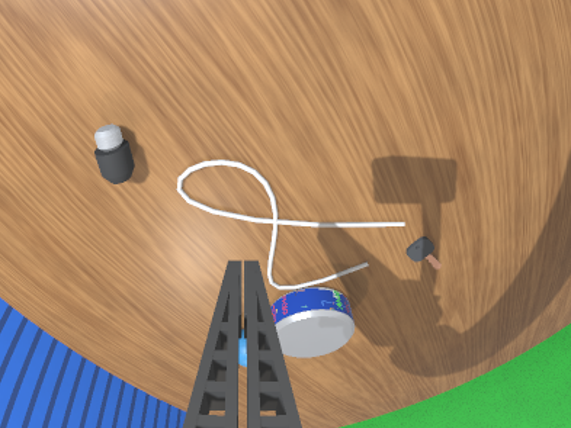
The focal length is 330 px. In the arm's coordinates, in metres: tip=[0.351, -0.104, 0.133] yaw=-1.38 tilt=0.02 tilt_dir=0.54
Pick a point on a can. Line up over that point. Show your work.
Can: pixel (313, 321)
Spot straight below the gripper: (245, 143)
Offset right in the picture ≈ 0.061 m
Offset up in the picture ≈ -0.151 m
Picture right, in the arm's axes = (cos(yaw), sin(yaw)) = (cos(-1.38), sin(-1.38)) = (0.190, -0.982)
Picture up, in the arm's axes = (-sin(yaw), cos(yaw)) = (0.982, 0.190)
Move = offset right · picture right + offset up · picture up = 0.061 · (0.190, -0.982) + (-0.151) · (0.982, 0.190) = (-0.137, -0.089) m
New position = tip + move = (0.351, -0.104) + (-0.137, -0.089) = (0.214, -0.193) m
Length of the move = √((-0.137)² + (-0.089)²) = 0.163 m
Lined up before moving (within 0.02 m)? 0.163 ≥ 0.02, so no
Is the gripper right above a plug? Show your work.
Plug: pixel (114, 154)
Spot straight below the gripper: (245, 143)
Offset right in the picture ≈ -0.084 m
Offset up in the picture ≈ 0.004 m
Picture right, in the arm's axes = (cos(yaw), sin(yaw)) = (cos(-1.38), sin(-1.38)) = (0.190, -0.982)
Picture up, in the arm's axes = (-sin(yaw), cos(yaw)) = (0.982, 0.190)
Move = offset right · picture right + offset up · picture up = -0.084 · (0.190, -0.982) + 0.004 · (0.982, 0.190) = (-0.012, 0.083) m
New position = tip + move = (0.351, -0.104) + (-0.012, 0.083) = (0.339, -0.021) m
Length of the move = √((-0.012)² + 0.083²) = 0.084 m
Lined up (within 0.02 m)? 0.084 ≥ 0.02, so no
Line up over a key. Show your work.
Key: pixel (423, 251)
Spot straight below the gripper: (245, 143)
Offset right in the picture ≈ 0.164 m
Offset up in the picture ≈ -0.098 m
Picture right, in the arm's axes = (cos(yaw), sin(yaw)) = (cos(-1.38), sin(-1.38)) = (0.190, -0.982)
Picture up, in the arm's axes = (-sin(yaw), cos(yaw)) = (0.982, 0.190)
Move = offset right · picture right + offset up · picture up = 0.164 · (0.190, -0.982) + (-0.098) · (0.982, 0.190) = (-0.065, -0.180) m
New position = tip + move = (0.351, -0.104) + (-0.065, -0.180) = (0.286, -0.284) m
Length of the move = √((-0.065)² + (-0.180)²) = 0.191 m
Lined up before moving (within 0.02 m)? 0.191 ≥ 0.02, so no
